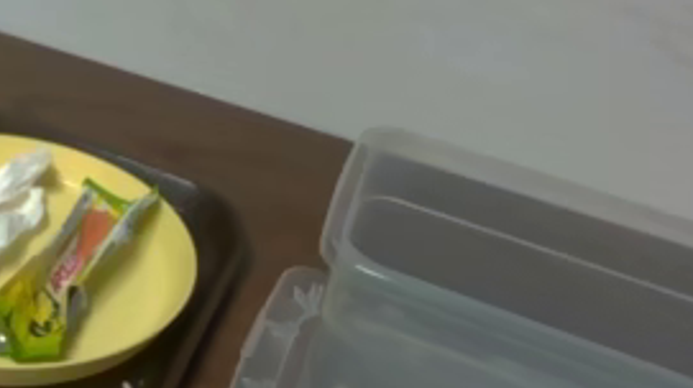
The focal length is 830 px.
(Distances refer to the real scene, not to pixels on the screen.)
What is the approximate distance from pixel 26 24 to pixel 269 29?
19.2cm

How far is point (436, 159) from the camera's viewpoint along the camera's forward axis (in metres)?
0.392

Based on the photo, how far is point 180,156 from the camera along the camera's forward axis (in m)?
0.527

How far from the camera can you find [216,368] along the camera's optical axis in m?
0.365

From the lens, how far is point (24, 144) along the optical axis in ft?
1.440

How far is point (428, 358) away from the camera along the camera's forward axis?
0.979ft

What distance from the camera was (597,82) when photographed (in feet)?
1.968

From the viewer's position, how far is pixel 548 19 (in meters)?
0.584

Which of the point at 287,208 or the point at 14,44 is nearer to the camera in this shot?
the point at 287,208

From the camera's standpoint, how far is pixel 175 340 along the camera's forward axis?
36.8cm

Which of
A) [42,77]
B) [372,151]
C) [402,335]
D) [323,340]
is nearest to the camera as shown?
[402,335]

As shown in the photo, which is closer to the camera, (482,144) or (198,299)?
(198,299)

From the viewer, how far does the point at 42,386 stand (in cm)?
32.0

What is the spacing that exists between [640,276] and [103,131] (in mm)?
318

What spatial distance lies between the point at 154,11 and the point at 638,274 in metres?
0.370

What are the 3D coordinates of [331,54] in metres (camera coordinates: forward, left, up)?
(0.605, 0.013, 0.100)

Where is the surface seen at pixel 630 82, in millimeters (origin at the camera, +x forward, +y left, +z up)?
(598, -180, 73)

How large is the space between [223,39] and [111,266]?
268 mm

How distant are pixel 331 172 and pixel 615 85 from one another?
0.635 feet

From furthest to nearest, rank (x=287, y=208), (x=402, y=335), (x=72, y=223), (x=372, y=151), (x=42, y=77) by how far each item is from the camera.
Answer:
1. (x=42, y=77)
2. (x=287, y=208)
3. (x=72, y=223)
4. (x=372, y=151)
5. (x=402, y=335)

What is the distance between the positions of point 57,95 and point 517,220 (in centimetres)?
32.0

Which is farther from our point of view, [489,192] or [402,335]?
[489,192]

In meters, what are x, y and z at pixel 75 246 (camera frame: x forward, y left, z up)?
(0.384, 0.130, -0.026)
